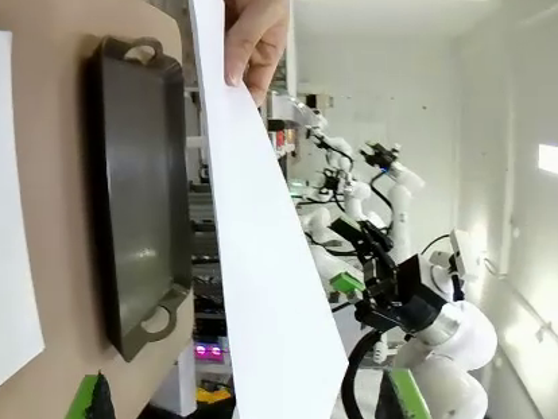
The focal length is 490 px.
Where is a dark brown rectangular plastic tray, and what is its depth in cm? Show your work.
Pixel: (135, 97)
Opposite edges: (130, 44), (144, 344)
Size in pixels = √((144 - 130)² + (344 - 44)²) = 300 px
True size ≈ 40.3 cm
Depth = focal length × true size / size in pixels = 490 × 40.3 / 300 = 65.8 cm
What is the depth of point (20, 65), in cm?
39.1
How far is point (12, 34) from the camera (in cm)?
37.5
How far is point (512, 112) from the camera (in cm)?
332.8
